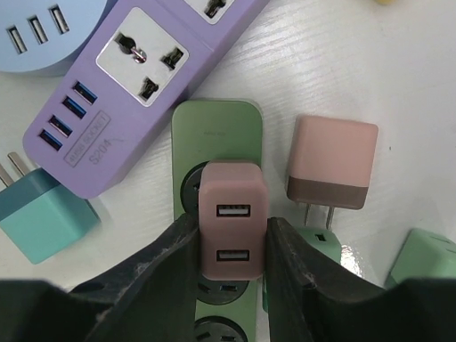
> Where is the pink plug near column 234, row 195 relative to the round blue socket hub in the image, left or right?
right
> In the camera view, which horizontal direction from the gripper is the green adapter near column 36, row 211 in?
left
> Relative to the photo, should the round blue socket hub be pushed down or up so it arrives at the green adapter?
down
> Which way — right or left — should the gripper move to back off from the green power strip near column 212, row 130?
right
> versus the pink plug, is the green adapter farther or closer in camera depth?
farther
